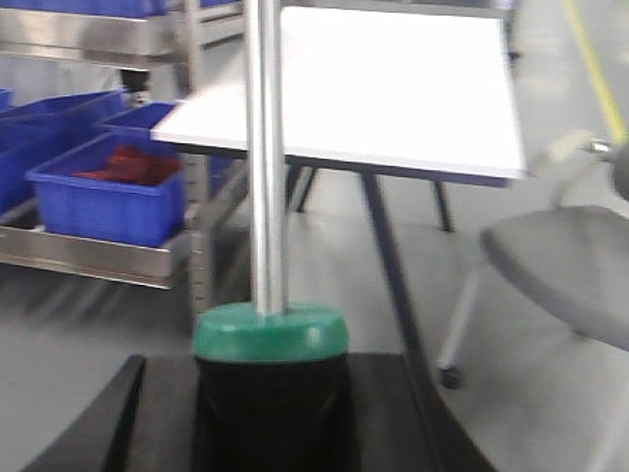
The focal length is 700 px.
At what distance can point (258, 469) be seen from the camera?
0.330 feet

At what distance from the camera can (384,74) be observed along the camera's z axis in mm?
1691

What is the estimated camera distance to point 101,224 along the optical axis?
64.78 inches

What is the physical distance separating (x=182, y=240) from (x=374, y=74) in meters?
0.615

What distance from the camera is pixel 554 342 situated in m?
1.980

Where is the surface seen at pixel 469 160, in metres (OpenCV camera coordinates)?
(0.275, -0.134, 1.265)

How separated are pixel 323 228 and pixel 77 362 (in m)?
1.008

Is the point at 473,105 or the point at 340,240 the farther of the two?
the point at 340,240

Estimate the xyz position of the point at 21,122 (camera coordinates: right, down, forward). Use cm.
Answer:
(-88.1, -34.2, 207.0)

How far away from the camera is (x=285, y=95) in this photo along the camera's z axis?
144.1cm

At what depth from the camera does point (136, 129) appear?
2.022 meters

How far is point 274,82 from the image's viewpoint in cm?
11.2

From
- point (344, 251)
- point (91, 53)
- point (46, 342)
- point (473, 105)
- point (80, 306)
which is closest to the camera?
point (91, 53)

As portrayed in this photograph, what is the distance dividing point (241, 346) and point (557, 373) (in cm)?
190.9

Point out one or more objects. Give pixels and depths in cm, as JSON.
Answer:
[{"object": "rack", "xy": [19, 250], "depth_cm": 169.8}]

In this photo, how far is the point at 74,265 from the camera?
168.1 centimetres

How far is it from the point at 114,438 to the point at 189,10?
1482mm

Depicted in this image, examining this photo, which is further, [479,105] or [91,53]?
[479,105]
